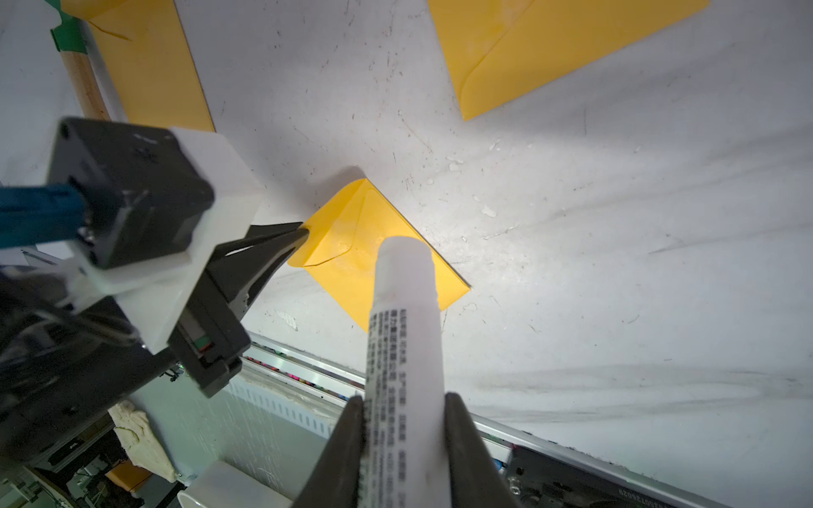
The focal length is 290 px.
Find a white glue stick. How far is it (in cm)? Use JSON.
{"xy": [405, 457], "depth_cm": 7.0}
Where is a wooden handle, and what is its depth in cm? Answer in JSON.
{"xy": [77, 62], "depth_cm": 25.2}
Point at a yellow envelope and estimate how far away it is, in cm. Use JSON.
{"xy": [512, 45], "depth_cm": 15.1}
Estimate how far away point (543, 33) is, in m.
0.15
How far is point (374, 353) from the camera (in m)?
0.09
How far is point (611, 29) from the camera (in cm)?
13.6
